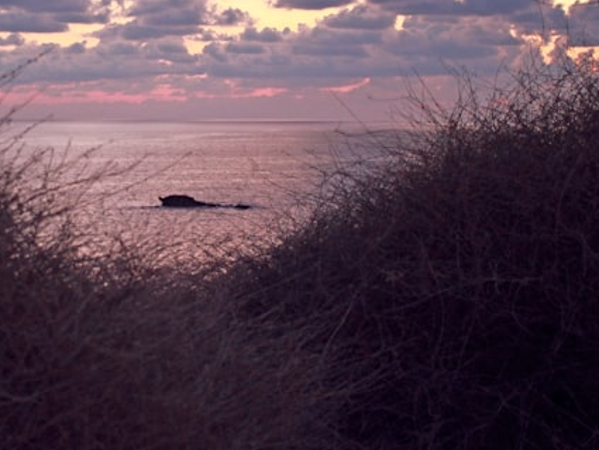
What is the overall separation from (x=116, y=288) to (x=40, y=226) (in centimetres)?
53

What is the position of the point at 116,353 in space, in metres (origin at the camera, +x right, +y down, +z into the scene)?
(-0.68, 0.48, 4.53)

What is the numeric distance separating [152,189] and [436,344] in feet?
118

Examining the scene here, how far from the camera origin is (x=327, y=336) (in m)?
9.22

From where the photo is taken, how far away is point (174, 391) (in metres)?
4.83

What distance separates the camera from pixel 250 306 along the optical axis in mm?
9956

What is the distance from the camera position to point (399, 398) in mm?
8751

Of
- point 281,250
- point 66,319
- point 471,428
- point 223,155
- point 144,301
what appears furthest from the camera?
point 223,155

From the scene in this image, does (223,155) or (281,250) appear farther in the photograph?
(223,155)

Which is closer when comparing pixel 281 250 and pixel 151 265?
pixel 151 265

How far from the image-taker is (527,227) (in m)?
8.92

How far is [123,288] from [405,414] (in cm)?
349

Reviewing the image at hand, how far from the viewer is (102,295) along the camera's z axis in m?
5.28

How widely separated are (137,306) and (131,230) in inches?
62.8

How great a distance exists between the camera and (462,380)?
28.3 ft

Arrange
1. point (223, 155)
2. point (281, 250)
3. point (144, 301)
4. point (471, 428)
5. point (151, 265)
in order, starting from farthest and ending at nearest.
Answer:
1. point (223, 155)
2. point (281, 250)
3. point (471, 428)
4. point (151, 265)
5. point (144, 301)

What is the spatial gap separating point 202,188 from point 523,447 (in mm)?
33318

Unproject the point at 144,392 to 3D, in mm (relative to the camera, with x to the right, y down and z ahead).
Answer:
(-602, 649, 4735)

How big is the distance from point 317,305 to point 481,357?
4.41 feet

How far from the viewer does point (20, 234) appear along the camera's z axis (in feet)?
16.4

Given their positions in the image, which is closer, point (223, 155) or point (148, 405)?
point (148, 405)

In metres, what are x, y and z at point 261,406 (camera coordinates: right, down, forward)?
(-0.19, 0.87, 5.95)

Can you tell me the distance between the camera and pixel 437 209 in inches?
367
